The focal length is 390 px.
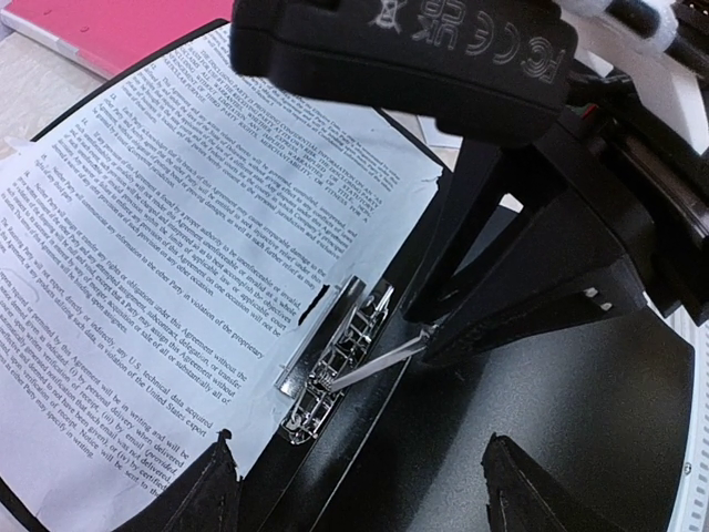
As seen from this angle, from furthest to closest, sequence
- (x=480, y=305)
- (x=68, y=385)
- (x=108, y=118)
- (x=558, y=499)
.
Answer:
1. (x=108, y=118)
2. (x=68, y=385)
3. (x=480, y=305)
4. (x=558, y=499)

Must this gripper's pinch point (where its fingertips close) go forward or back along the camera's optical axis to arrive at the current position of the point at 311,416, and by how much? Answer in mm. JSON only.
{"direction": "forward", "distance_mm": 75}

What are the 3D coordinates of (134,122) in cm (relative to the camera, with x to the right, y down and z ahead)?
(-12.3, -8.0, 18.4)

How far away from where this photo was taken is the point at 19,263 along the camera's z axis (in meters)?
0.138

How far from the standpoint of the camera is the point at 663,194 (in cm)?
6.7

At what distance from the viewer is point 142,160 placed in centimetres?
18.1

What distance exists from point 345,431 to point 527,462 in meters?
0.112

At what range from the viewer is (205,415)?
14.9 centimetres

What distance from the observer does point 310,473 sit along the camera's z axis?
160mm

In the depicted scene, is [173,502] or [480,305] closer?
[173,502]

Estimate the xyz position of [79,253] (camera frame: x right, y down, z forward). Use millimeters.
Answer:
(-130, -6, 152)

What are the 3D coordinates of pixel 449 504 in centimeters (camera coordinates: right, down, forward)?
(4.6, 11.6, 16.3)

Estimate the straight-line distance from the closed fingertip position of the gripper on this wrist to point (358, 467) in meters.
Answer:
0.082

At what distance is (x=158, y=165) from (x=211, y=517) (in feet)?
0.559

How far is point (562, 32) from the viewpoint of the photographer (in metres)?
0.046

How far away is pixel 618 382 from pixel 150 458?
277mm

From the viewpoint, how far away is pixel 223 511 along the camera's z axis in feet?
0.265

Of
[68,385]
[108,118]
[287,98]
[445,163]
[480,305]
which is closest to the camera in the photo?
[480,305]

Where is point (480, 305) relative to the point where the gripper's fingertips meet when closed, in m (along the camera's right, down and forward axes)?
(0.031, -0.041, 0.004)

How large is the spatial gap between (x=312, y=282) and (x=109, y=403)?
0.112 m

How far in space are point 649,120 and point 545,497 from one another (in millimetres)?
84

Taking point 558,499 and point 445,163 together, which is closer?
point 558,499

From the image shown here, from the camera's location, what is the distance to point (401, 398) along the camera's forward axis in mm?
186

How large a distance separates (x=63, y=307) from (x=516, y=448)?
18.1 centimetres

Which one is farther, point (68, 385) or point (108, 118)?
point (108, 118)

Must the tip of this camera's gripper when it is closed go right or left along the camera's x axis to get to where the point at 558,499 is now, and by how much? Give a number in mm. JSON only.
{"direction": "right", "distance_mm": 39}

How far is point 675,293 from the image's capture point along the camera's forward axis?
77 millimetres
